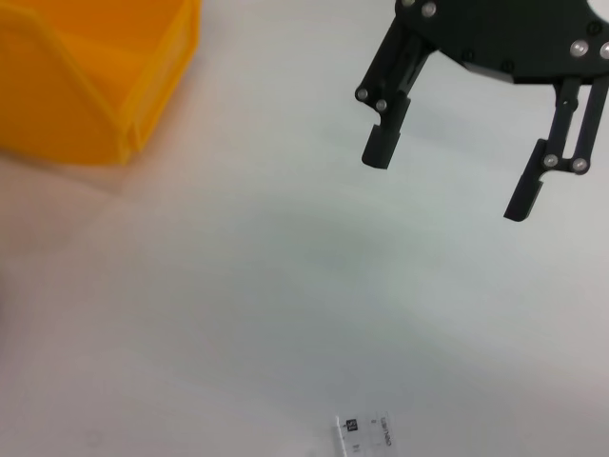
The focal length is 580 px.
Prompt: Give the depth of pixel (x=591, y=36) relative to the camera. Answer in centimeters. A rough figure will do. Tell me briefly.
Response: The estimated depth of pixel (x=591, y=36) from the camera is 19 cm.

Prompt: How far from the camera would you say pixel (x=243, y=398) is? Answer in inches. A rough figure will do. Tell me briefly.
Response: Pixel (x=243, y=398) appears at a camera distance of 11 in.

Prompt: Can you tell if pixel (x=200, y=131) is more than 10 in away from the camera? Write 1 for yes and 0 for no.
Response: 1

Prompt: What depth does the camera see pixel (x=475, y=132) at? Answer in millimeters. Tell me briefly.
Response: The depth of pixel (x=475, y=132) is 423 mm.

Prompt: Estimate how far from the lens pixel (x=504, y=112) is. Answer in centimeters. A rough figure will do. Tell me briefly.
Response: The distance from the camera to pixel (x=504, y=112) is 44 cm.

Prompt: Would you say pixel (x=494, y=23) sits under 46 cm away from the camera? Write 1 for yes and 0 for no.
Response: 1

